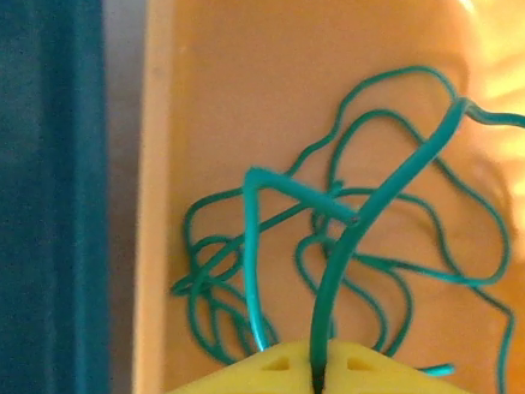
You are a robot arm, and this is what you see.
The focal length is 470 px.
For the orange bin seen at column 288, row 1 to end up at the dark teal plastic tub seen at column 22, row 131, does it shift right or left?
left
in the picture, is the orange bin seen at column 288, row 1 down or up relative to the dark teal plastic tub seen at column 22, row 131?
up
